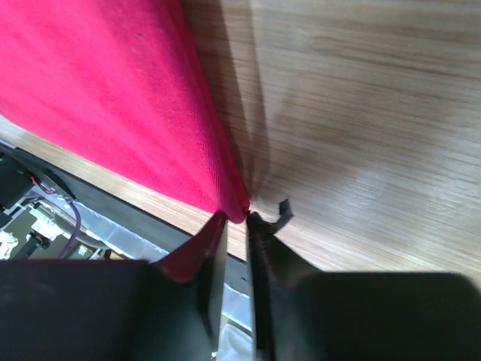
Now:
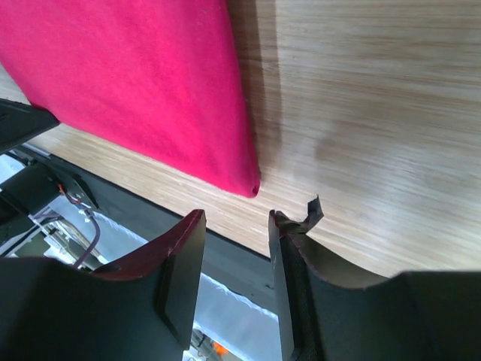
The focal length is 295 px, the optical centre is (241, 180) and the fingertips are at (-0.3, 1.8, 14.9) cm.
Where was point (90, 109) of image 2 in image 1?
[42, 116]
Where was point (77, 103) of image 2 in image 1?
[25, 108]
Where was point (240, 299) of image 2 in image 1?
[226, 286]
